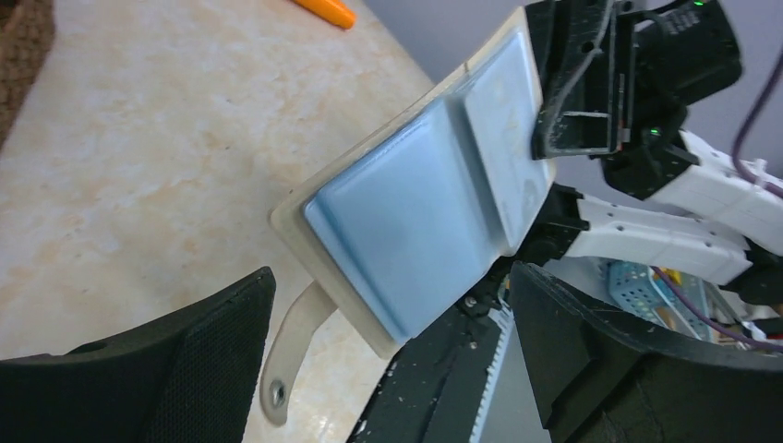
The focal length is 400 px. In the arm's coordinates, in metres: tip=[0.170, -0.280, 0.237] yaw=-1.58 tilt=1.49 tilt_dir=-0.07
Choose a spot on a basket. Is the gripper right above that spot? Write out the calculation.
Basket: at (30, 29)
Going straight down, the gripper lands at: (361, 296)
Error right in the picture ~ -0.194 m
Error up in the picture ~ 0.190 m
Picture right, in the arm's axes = (cos(yaw), sin(yaw)) = (cos(-1.58), sin(-1.58)) = (-0.009, -1.000)
Picture up, in the arm's axes = (-sin(yaw), cos(yaw)) = (1.000, -0.009)
Move = error right * picture right + error up * picture up = -0.194 * (-0.009, -1.000) + 0.190 * (1.000, -0.009) = (0.192, 0.192) m
Goal = tip + move = (0.170, -0.280) + (0.192, 0.192) = (0.362, -0.088) m
Length of the move = sqrt(0.192**2 + 0.192**2) = 0.272 m
Lined up (within 0.02 m)? 0.272 >= 0.02, so no
